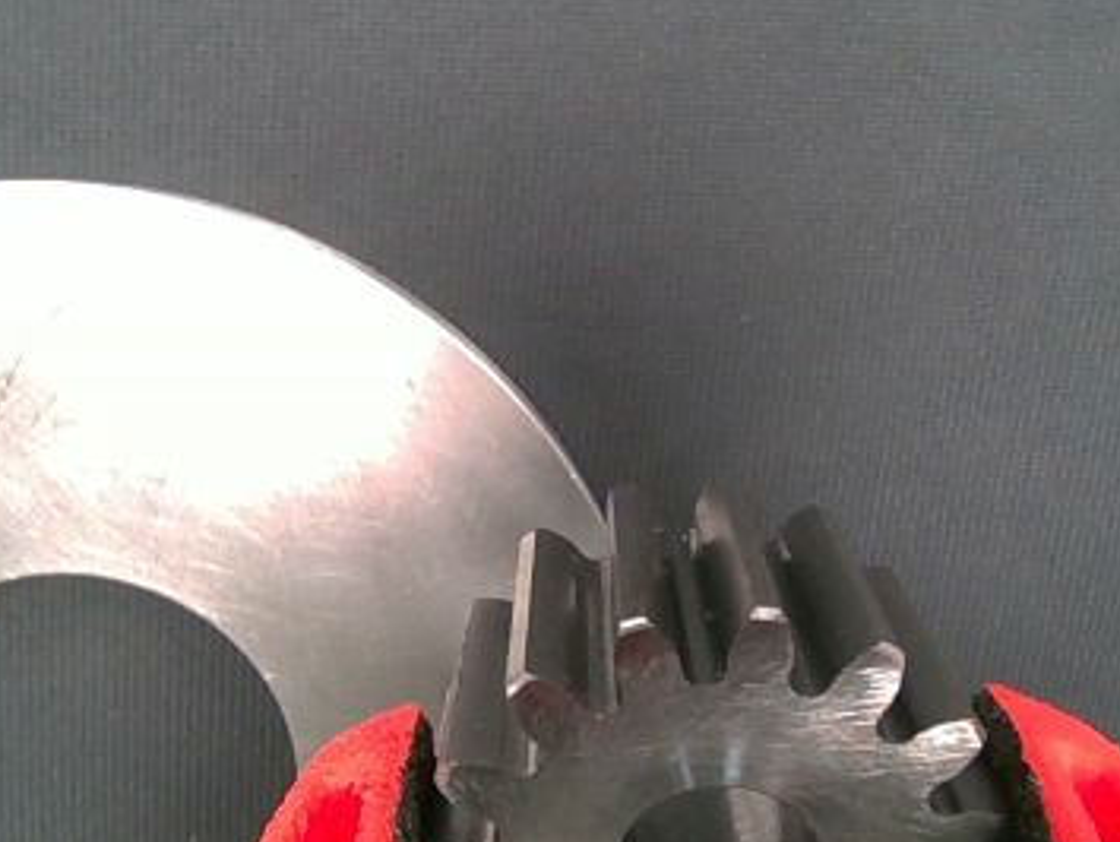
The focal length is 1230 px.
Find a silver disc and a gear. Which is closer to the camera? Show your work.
Silver disc: pixel (156, 394), depth ≈ 13.3 cm
Gear: pixel (710, 742), depth ≈ 8.2 cm
Compare the depths: 8.2 < 13.3
Closer: gear
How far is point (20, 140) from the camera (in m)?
0.132
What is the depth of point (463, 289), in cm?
13.9
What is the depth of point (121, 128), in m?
0.132
